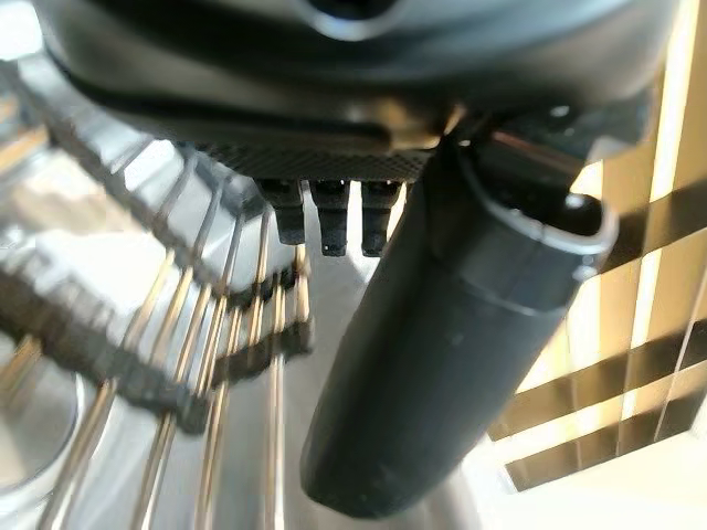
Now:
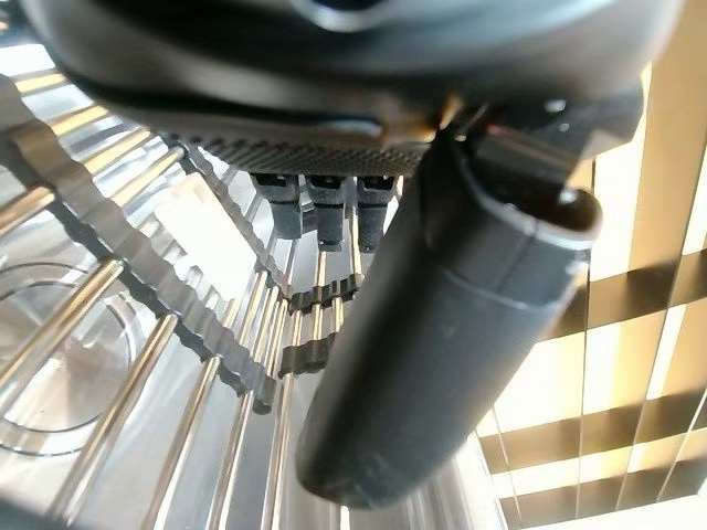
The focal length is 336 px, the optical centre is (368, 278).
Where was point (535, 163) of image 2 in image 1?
on the gripper
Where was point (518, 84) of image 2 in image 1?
on the gripper
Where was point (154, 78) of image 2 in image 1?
on the gripper
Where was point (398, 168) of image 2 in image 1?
on the gripper
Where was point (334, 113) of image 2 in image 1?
on the gripper
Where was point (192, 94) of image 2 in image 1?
on the gripper
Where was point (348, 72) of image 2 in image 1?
on the gripper
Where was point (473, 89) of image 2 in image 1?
on the gripper
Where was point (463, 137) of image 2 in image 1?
on the gripper
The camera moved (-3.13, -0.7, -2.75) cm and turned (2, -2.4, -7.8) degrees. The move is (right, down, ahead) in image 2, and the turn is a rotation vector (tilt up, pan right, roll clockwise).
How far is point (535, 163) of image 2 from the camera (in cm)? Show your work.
In image 1: it moves with the camera, so can't triangulate
Depth by eye ≈ 5.0 cm
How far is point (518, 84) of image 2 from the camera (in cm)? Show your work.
In image 1: it moves with the camera, so can't triangulate
Depth by eye ≈ 4.5 cm
